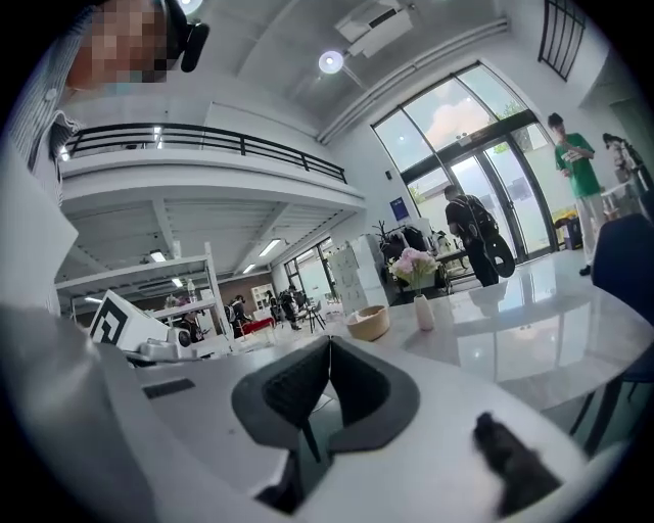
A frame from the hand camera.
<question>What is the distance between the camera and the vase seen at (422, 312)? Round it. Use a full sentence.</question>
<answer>The depth of the vase seen at (422, 312) is 0.48 m.</answer>
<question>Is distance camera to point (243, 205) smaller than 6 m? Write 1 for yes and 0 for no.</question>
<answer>1</answer>
